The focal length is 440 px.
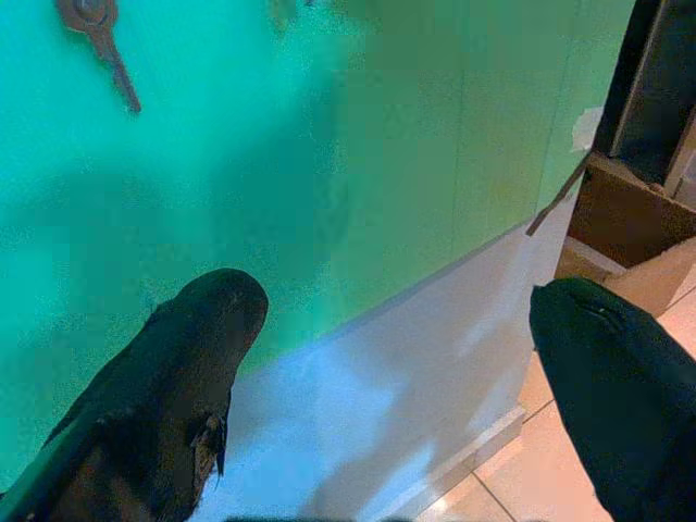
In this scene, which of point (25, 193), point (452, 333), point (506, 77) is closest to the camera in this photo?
point (25, 193)

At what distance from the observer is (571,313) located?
8.4 centimetres

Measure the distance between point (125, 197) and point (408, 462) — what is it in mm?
570

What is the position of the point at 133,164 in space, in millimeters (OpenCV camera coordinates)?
(-103, -45, 209)

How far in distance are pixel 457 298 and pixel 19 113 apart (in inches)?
14.99

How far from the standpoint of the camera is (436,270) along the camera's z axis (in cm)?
40.2

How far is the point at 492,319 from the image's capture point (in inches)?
20.86

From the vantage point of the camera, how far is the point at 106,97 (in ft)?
0.620

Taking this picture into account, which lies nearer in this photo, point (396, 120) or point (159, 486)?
point (159, 486)

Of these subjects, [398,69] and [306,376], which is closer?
[398,69]

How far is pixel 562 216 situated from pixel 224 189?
15.55 inches

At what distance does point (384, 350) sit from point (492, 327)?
0.603 ft

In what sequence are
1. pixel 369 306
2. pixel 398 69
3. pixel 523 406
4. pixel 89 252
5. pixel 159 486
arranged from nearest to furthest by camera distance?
pixel 159 486
pixel 89 252
pixel 398 69
pixel 369 306
pixel 523 406

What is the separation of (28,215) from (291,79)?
0.140 metres

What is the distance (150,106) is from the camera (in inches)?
7.88

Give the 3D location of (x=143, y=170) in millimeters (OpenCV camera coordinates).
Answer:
(-100, -43, 212)

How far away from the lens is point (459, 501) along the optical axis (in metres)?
0.747

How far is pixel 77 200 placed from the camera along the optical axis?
0.666ft

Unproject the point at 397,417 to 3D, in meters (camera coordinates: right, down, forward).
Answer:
(0.054, 0.186, 0.525)

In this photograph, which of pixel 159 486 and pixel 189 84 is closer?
pixel 159 486

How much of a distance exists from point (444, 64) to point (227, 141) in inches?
5.88

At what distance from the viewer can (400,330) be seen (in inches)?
16.68

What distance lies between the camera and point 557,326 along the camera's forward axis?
8.9cm
